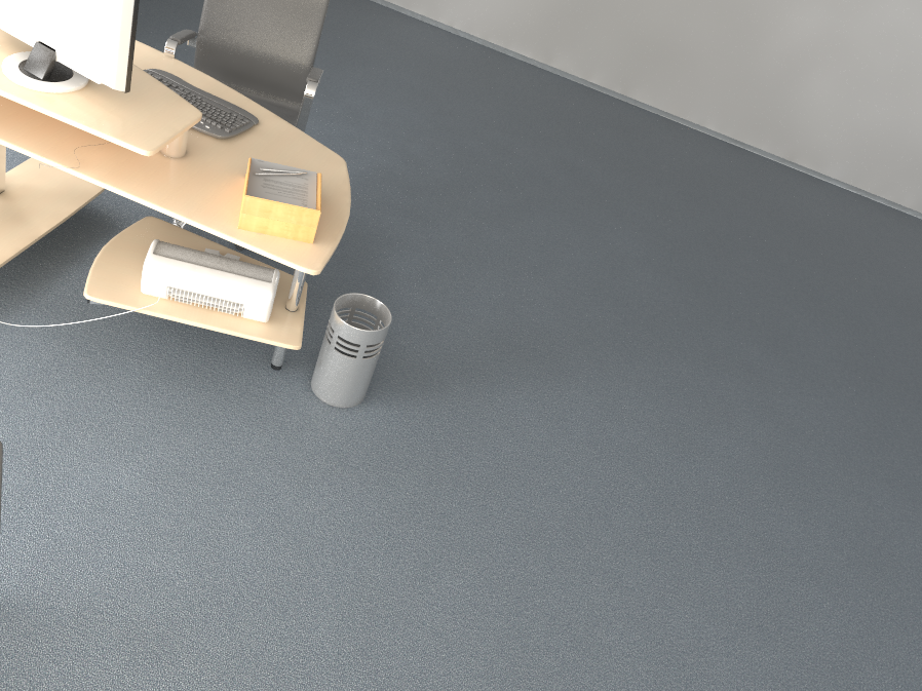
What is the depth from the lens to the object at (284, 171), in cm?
285.2
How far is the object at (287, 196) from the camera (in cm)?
276.8
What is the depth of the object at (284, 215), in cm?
280.2
